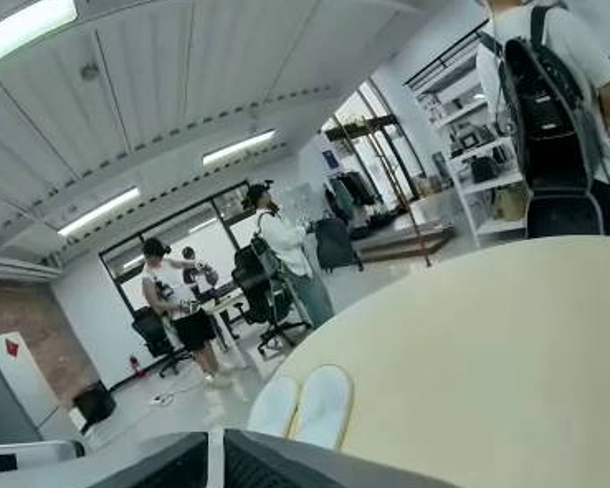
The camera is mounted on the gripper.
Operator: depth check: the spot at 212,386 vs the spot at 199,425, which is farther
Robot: spot at 212,386
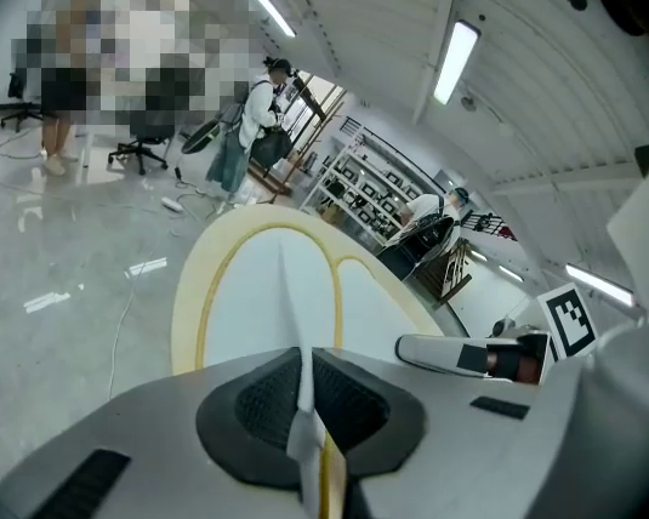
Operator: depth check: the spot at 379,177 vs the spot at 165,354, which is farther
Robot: spot at 379,177
